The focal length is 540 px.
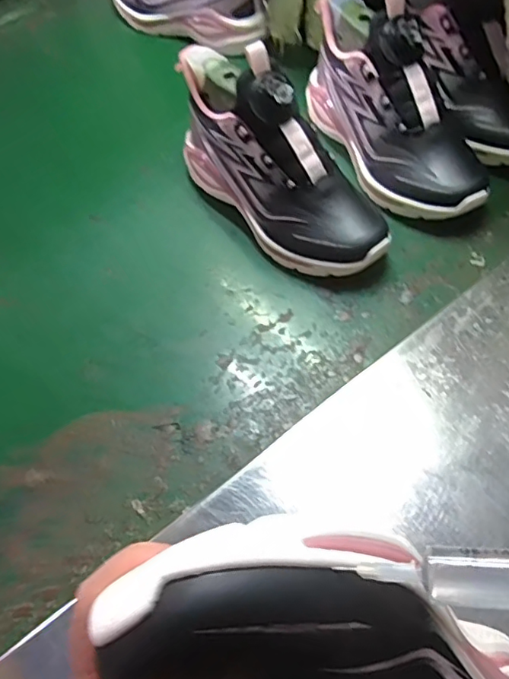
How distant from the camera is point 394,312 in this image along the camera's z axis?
486 mm

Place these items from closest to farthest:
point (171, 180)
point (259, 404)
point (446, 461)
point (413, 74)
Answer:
point (446, 461)
point (259, 404)
point (413, 74)
point (171, 180)

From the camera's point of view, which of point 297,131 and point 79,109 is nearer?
point 297,131

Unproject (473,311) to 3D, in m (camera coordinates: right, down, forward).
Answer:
(0.182, -0.023, 0.450)

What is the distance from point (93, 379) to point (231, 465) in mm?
148

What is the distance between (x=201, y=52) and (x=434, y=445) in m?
0.40

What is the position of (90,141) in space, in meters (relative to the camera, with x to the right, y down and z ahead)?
(-0.191, -0.230, 0.643)

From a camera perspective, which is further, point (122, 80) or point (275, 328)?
point (122, 80)

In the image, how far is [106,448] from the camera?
0.43 meters

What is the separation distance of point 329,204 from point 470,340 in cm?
17.3

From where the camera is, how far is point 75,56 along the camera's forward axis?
736 millimetres

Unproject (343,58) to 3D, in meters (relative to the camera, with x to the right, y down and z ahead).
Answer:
(0.085, -0.269, 0.534)

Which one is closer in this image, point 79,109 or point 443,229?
point 443,229

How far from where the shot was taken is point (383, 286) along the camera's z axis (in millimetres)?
505

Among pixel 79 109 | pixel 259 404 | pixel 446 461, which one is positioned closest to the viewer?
pixel 446 461

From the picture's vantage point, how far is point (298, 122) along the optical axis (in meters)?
0.48

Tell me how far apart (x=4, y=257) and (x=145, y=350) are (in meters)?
0.19

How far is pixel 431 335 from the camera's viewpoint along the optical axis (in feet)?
1.45

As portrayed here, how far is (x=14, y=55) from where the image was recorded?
0.74 m

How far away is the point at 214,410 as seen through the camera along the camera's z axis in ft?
1.47

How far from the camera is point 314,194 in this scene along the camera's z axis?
49.0cm

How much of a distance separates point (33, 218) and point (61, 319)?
13.8 cm

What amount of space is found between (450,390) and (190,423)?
0.21 meters
